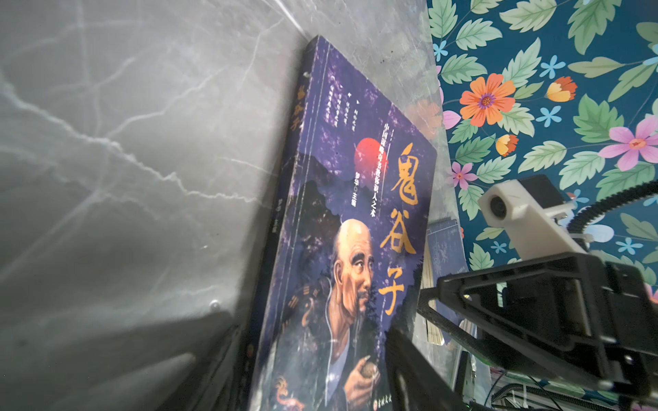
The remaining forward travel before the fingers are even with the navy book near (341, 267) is 39 mm.
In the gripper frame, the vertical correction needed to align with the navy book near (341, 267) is 2 mm up.
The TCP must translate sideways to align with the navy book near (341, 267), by 16 mm right.
